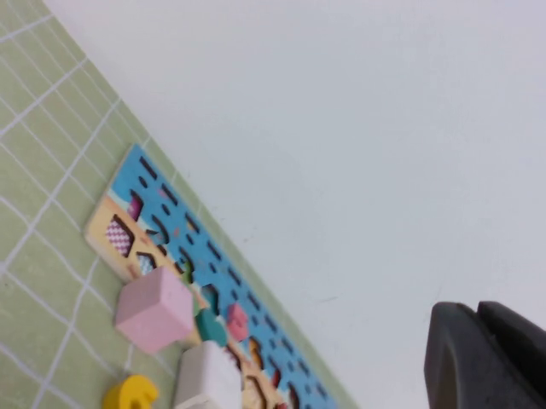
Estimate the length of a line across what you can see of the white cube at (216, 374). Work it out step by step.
Real size ≈ 4.8 cm
Edge pixels: (178, 374), (241, 374)
Apparent size = 241 − 178 = 63 px
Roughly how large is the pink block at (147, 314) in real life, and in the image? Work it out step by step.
Real size ≈ 5.3 cm
Edge pixels: (119, 330), (190, 292)
Apparent size = √((190 − 119)² + (330 − 292)²) = 81 px
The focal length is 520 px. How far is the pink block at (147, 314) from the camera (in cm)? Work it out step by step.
Distance from the camera = focal length × real size ÷ apparent size = 520 × 5.3 ÷ 81 = 34.0 cm
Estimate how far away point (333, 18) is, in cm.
54.4
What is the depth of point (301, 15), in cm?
54.1
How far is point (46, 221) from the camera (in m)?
0.318
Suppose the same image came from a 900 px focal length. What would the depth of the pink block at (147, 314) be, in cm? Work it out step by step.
Distance from the camera = focal length × real size ÷ apparent size = 900 × 5.3 ÷ 81 = 58.9 cm
